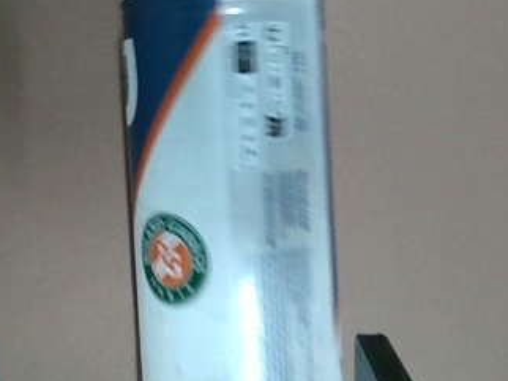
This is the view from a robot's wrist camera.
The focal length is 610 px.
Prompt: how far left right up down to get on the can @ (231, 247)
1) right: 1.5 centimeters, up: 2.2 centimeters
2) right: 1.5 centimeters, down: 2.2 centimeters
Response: 1

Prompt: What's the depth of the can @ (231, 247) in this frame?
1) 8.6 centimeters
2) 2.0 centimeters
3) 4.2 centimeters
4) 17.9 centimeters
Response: 4

